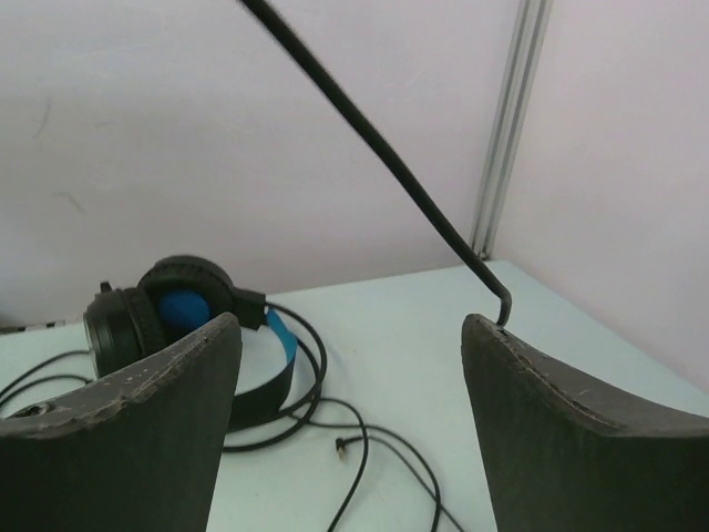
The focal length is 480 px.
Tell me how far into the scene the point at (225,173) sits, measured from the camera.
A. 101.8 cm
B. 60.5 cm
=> B
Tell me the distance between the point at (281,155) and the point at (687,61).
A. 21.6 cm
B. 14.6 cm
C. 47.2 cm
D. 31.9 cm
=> C
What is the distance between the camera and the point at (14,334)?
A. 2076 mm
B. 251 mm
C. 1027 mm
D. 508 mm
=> D
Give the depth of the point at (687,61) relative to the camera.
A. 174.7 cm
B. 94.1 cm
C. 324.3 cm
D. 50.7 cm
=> D
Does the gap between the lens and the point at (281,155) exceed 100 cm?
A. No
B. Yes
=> A
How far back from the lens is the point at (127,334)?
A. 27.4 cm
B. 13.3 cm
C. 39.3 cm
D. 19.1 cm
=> C
